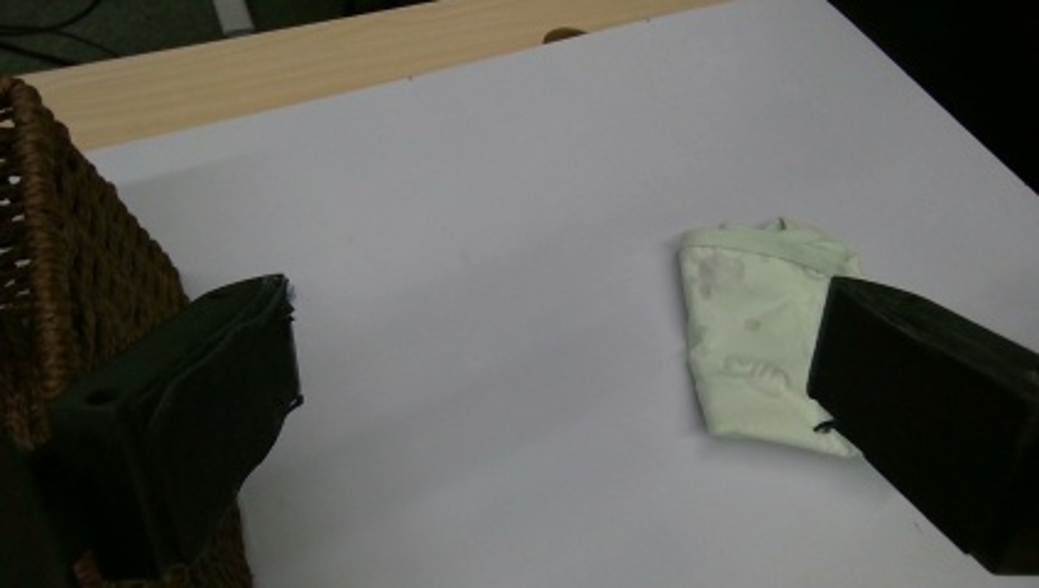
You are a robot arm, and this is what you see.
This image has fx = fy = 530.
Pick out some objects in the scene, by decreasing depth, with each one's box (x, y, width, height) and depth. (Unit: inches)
1. pale green folded cloth: [679, 218, 181, 238]; 11.8 in
2. brown wicker basket: [0, 78, 252, 510]; 6.4 in

